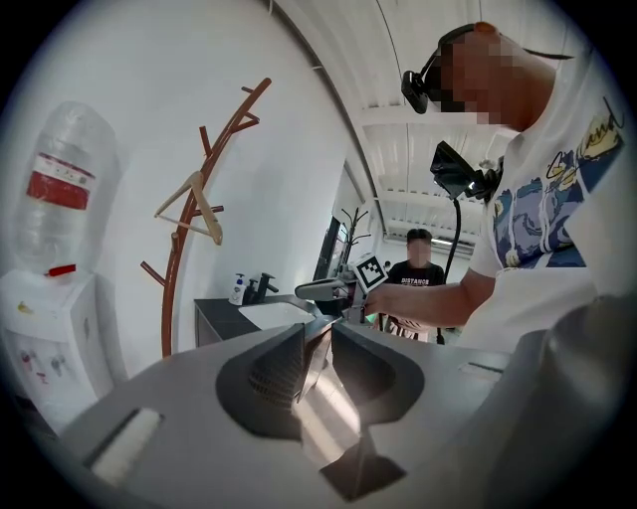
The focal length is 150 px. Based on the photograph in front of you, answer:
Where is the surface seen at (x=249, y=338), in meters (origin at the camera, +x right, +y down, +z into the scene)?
(-0.043, 0.053, 0.080)

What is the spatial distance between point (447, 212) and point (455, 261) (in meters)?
2.246

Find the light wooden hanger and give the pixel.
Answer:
(194, 204)

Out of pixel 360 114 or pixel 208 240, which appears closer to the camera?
pixel 208 240

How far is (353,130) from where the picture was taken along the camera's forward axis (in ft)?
5.624

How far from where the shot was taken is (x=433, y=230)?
4.025 metres

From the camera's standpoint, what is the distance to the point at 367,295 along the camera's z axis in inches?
11.39

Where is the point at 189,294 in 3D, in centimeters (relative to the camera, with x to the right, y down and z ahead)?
(-62.5, 20.9, 58.0)

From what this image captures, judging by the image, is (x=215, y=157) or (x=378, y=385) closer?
(x=378, y=385)

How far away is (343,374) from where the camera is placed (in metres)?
0.090

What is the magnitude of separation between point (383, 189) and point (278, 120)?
9.711ft

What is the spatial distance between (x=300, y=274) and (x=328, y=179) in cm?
99.5

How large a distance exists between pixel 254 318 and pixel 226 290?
250 millimetres

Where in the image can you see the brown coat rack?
[169, 289]

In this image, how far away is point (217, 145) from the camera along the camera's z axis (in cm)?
33.4

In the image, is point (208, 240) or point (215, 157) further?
point (208, 240)

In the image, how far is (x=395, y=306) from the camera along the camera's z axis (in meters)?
0.304

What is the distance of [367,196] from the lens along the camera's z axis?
3091 mm

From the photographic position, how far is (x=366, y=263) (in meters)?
0.299
